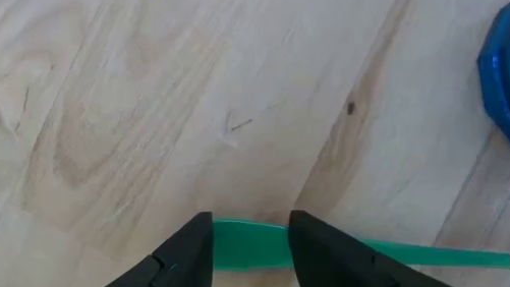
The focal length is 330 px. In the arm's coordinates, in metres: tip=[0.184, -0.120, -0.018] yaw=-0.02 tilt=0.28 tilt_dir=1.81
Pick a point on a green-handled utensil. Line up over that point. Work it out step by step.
Green-handled utensil: pixel (246, 245)
Spot straight below the gripper: (249, 222)
Offset right in the image ≈ -0.001 m
Offset up in the image ≈ -0.005 m
Image right, in the arm's axes = (cos(yaw), sin(yaw)) = (cos(-0.02), sin(-0.02)) = (1.000, -0.020)
Image up, in the arm's axes = (-sin(yaw), cos(yaw)) = (0.020, 1.000)
Move = offset right · image right + offset up · image up = -0.001 · (1.000, -0.020) + (-0.005) · (0.020, 1.000) = (-0.001, -0.005) m
Goal = tip + move = (0.184, -0.120) + (-0.001, -0.005) = (0.183, -0.125) m
Length of the move = √((-0.001)² + (-0.005)²) = 0.005 m
Already lined up (within 0.02 m)? 0.005 < 0.02, so yes
